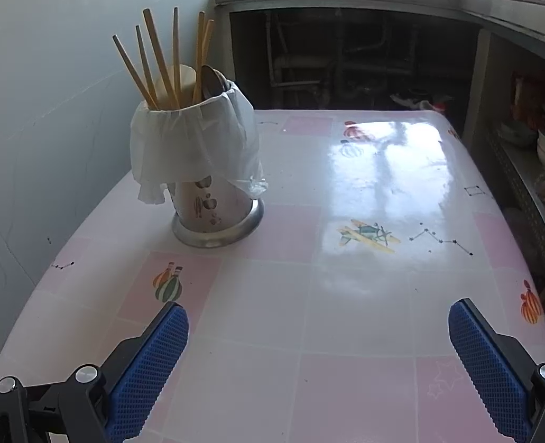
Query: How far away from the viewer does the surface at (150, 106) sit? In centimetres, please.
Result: 30.9 cm
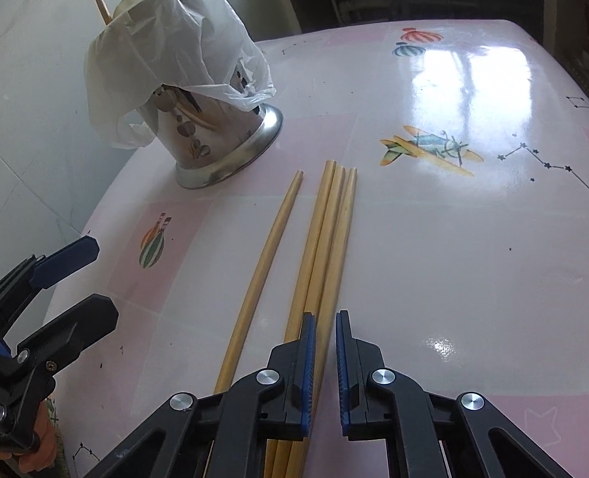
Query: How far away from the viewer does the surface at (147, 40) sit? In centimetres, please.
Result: 12.9 cm
